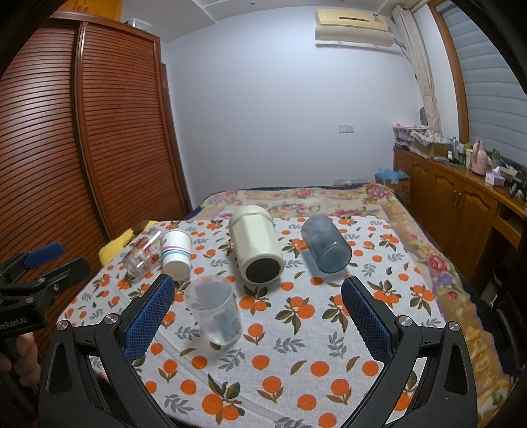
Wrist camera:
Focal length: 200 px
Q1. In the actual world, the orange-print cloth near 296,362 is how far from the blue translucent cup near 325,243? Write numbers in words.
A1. Seven inches

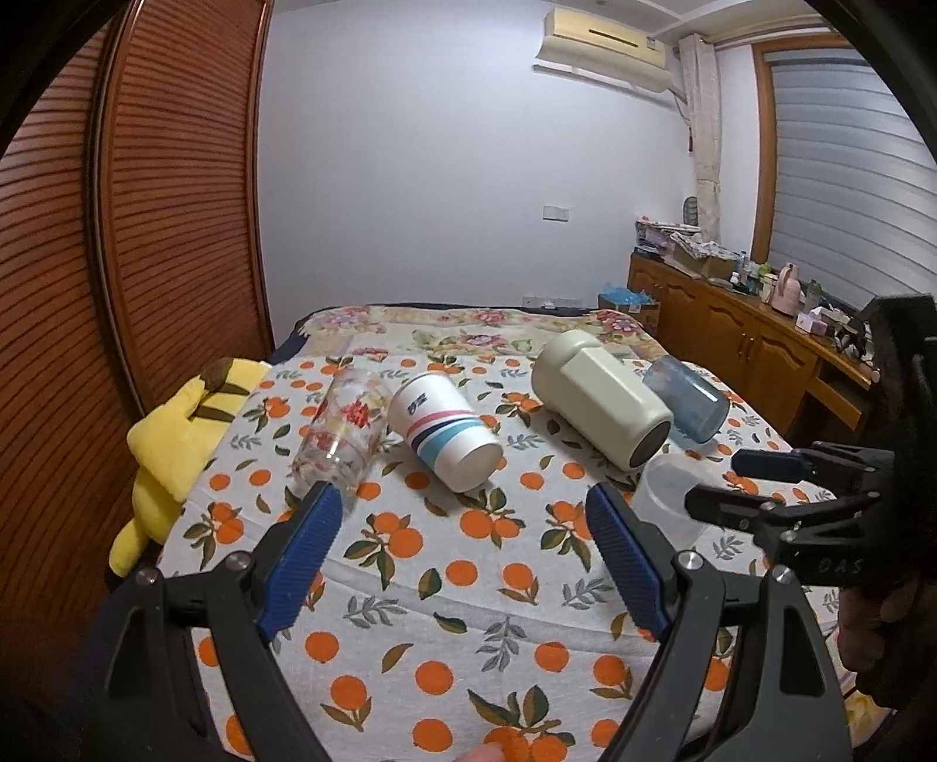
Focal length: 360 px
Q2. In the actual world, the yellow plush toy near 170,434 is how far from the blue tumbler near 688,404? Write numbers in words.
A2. Twenty-six inches

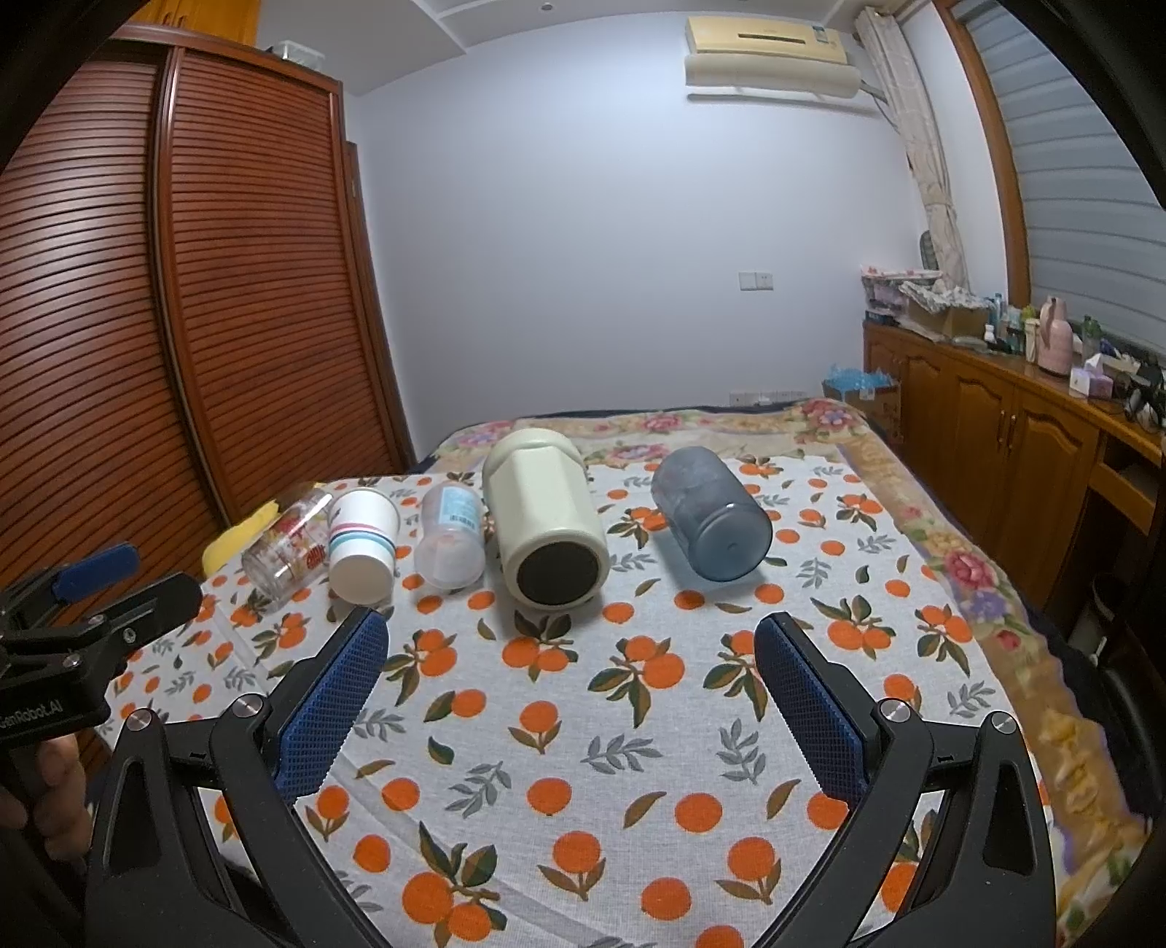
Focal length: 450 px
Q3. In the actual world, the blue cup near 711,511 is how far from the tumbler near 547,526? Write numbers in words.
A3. Four inches

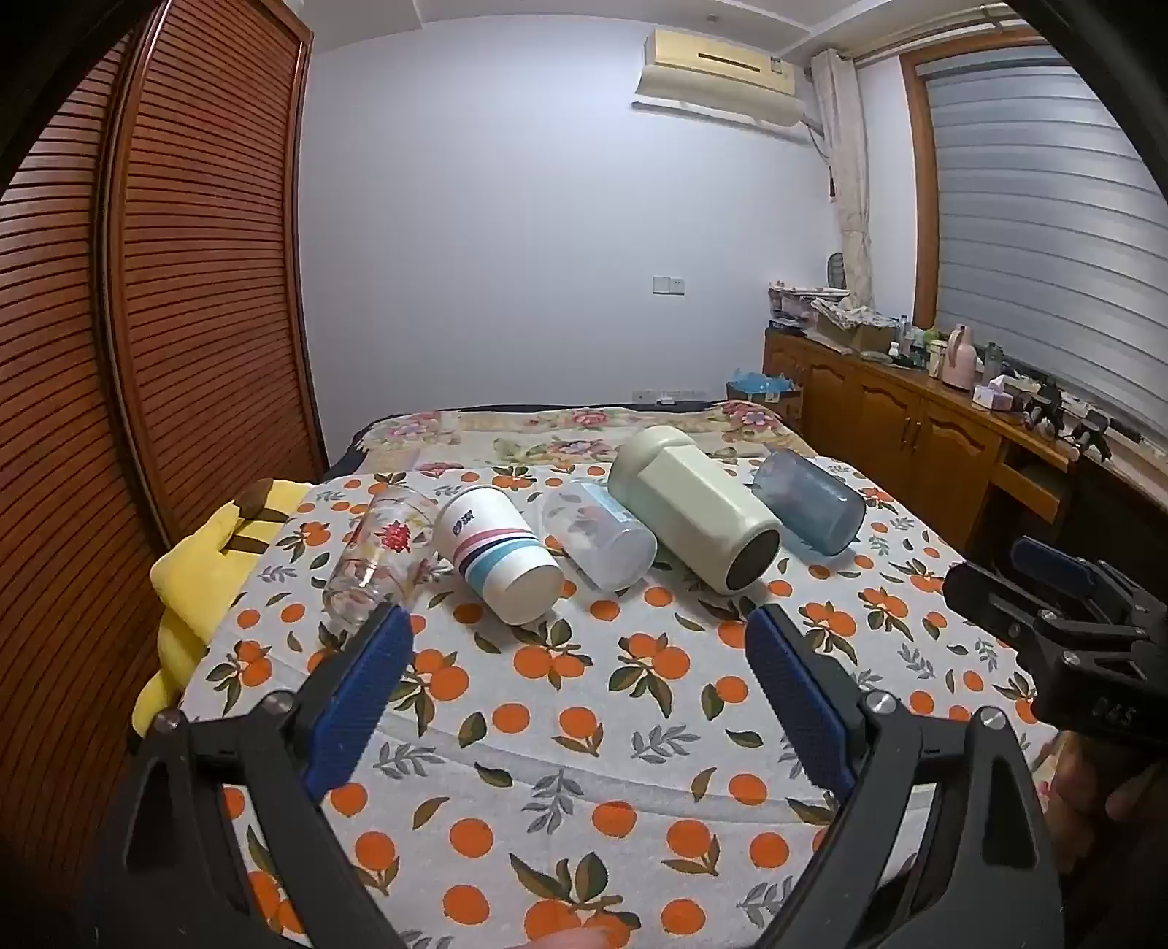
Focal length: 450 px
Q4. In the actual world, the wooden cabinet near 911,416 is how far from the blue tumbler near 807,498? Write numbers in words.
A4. Fifty-four inches

